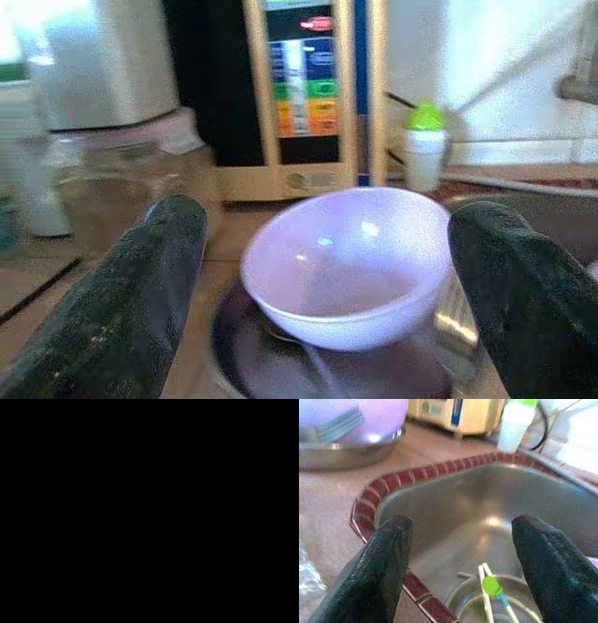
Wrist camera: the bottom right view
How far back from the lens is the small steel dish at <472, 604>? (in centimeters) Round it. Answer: 24 centimeters
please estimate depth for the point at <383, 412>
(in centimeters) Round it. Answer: 19 centimeters
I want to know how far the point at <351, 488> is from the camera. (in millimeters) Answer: 163 millimeters
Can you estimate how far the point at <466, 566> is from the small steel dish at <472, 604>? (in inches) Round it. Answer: 3 inches
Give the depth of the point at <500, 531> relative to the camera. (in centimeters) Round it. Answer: 37 centimeters
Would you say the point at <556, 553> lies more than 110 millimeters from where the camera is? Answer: nope
